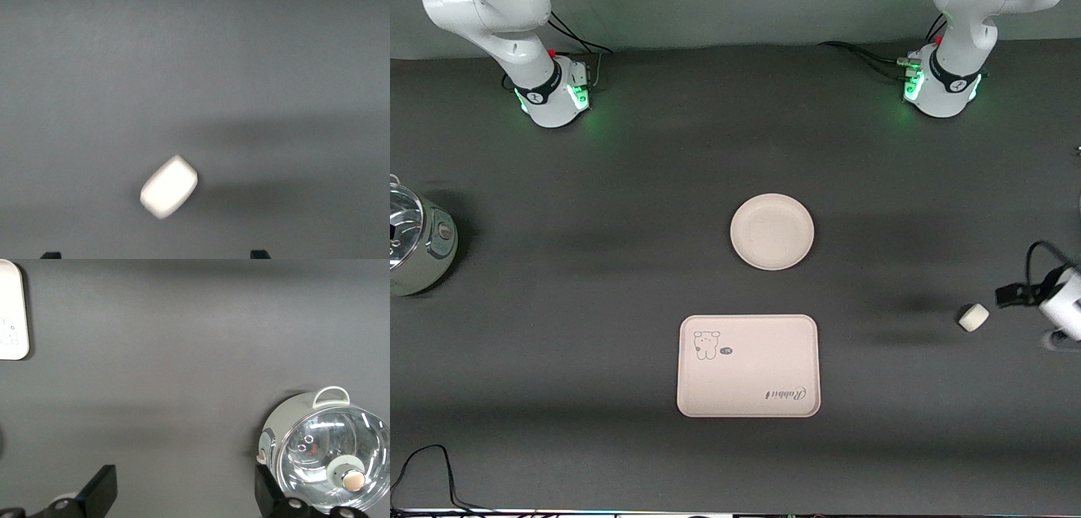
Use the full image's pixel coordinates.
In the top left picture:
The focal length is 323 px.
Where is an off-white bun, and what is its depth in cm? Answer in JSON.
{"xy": [169, 186], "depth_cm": 34.9}
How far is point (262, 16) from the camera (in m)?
0.325
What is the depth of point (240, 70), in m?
0.338
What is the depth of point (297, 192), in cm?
36.7
